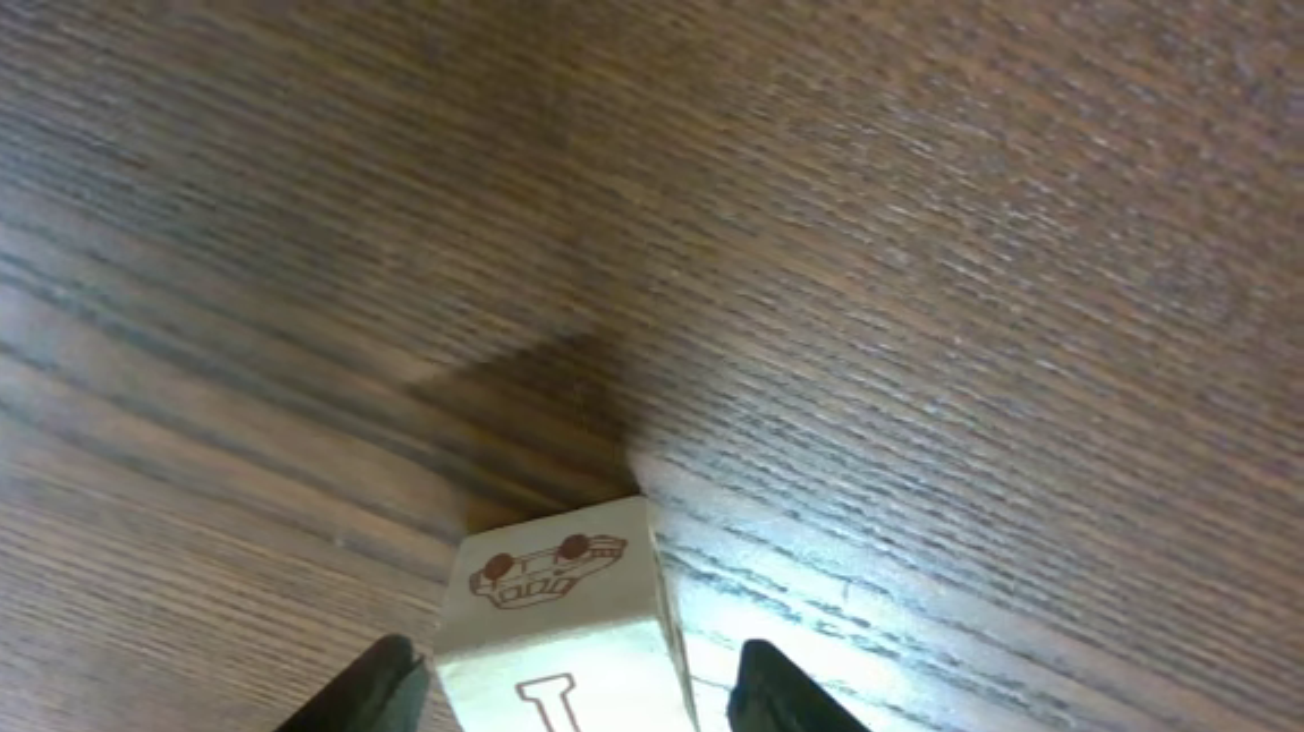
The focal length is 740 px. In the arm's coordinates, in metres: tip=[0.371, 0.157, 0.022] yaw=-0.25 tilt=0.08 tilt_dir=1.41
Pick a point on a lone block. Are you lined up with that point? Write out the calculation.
Lone block: at (561, 665)
Where the gripper would land: (570, 675)
Error right in the picture ≈ -0.001 m
Error up in the picture ≈ 0.003 m
Picture right, in the arm's axes = (cos(yaw), sin(yaw)) = (cos(-0.25), sin(-0.25)) = (0.969, -0.247)
Picture up, in the arm's axes = (-sin(yaw), cos(yaw)) = (0.247, 0.969)
Move = error right × picture right + error up × picture up = -0.001 × (0.969, -0.247) + 0.003 × (0.247, 0.969) = (0.000, 0.003) m
Target = tip + move = (0.371, 0.157) + (0.000, 0.003) = (0.371, 0.160) m
Distance to move = √(0.000² + 0.003²) = 0.003 m
Lined up (within 0.02 m)? 0.003 < 0.02, so yes
